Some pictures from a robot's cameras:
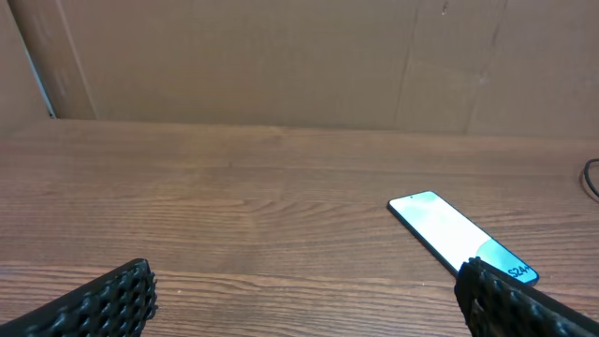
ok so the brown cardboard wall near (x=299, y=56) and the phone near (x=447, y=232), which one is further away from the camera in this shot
The brown cardboard wall.

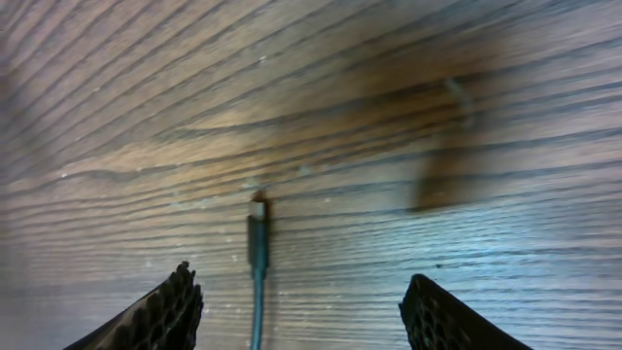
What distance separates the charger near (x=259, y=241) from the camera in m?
Approx. 0.137 metres.

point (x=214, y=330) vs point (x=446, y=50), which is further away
Point (x=214, y=330).

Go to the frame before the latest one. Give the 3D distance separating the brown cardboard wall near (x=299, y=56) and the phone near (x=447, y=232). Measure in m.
Approx. 0.393 metres.

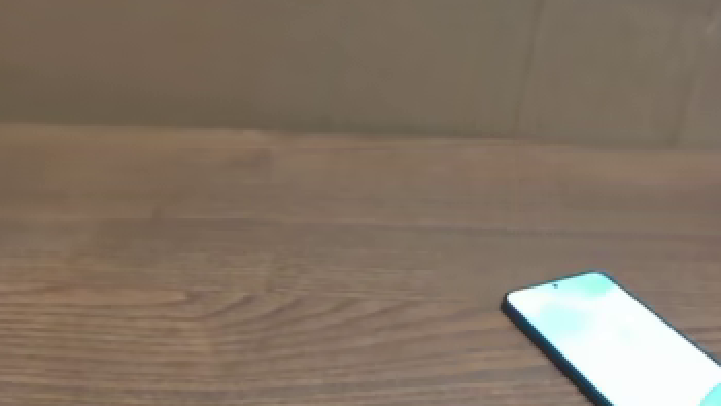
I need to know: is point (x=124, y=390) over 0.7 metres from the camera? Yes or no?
No.

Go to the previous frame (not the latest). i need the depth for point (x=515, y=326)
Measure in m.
Approx. 0.118 metres.

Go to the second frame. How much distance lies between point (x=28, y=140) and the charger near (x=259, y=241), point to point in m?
Approx. 0.138 metres.

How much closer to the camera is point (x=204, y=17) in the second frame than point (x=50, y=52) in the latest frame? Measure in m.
0.491 metres.

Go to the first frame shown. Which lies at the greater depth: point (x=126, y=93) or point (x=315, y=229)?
Point (x=126, y=93).

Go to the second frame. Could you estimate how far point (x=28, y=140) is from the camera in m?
Approx. 0.165 metres.

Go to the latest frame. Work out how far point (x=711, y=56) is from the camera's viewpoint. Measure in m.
Approx. 0.604 metres.

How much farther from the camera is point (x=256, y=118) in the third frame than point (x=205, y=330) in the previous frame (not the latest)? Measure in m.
0.450 metres.

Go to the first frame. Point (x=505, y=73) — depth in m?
Approx. 0.555 metres.

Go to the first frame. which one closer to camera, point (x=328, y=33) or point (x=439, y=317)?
Point (x=439, y=317).

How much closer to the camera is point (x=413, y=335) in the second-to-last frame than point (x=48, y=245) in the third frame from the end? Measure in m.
0.236 metres.

